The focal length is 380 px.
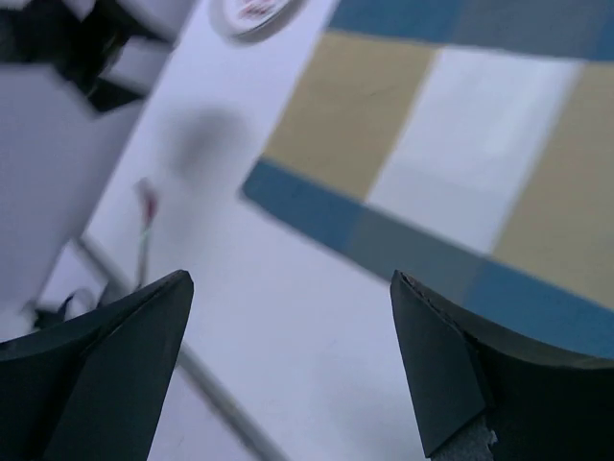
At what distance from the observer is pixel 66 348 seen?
0.072 meters

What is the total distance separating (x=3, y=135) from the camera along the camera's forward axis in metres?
0.627

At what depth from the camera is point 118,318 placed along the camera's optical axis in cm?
9.3

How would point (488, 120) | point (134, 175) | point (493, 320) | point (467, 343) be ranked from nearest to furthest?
point (467, 343) < point (493, 320) < point (488, 120) < point (134, 175)

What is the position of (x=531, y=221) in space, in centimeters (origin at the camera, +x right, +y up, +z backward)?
(19.8, 1.3, -33.0)

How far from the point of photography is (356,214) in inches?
16.67

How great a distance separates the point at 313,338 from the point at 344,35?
1.283 feet

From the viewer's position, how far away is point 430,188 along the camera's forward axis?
1.264ft

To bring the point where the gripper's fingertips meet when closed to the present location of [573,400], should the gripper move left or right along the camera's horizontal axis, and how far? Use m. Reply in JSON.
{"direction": "right", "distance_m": 0.043}

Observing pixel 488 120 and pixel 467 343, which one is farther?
pixel 488 120

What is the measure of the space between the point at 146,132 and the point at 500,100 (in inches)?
23.78

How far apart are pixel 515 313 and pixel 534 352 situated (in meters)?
0.288

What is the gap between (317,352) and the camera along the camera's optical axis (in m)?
0.413

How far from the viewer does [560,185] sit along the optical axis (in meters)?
0.325

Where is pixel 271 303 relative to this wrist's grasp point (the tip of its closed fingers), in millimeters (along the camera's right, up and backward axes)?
(-38, -66, -312)

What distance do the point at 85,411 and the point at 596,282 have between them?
0.353 m

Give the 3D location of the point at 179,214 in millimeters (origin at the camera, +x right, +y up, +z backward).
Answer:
(-202, 34, -596)

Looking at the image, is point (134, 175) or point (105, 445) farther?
point (134, 175)

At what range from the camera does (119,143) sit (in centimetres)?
77.0

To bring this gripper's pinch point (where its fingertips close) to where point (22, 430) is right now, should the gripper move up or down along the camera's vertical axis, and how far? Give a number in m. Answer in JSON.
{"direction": "down", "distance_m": 0.017}

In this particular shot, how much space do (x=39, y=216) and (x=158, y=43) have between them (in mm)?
482

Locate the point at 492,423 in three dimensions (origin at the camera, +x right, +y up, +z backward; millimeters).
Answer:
(35, -35, -70)

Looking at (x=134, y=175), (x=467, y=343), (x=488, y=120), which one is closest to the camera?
(x=467, y=343)

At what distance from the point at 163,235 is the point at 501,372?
0.601 metres

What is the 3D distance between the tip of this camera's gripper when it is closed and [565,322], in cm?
26.8

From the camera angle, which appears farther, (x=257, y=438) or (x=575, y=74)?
(x=257, y=438)

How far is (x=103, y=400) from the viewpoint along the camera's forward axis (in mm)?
84
